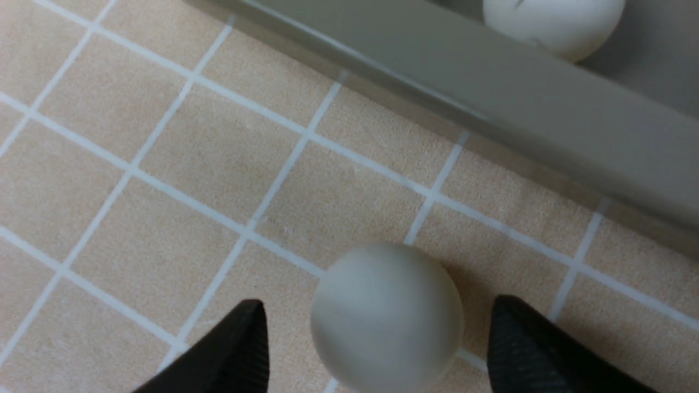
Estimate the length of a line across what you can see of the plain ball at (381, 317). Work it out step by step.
Real span: about 3.8 cm
Edges: (311, 317), (462, 317)
Span in the image = 462 - 311 = 151 px
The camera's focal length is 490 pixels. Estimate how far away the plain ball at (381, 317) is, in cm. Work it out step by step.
Distance = focal length * real span / span in the image = 490 * 3.8 / 151 = 12.3 cm
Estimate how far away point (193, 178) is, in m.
0.169
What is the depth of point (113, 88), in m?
0.181
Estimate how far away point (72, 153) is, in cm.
17.5
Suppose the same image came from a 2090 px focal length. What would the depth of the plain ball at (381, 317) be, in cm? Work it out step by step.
Distance = focal length * real span / span in the image = 2090 * 3.8 / 151 = 52.6 cm
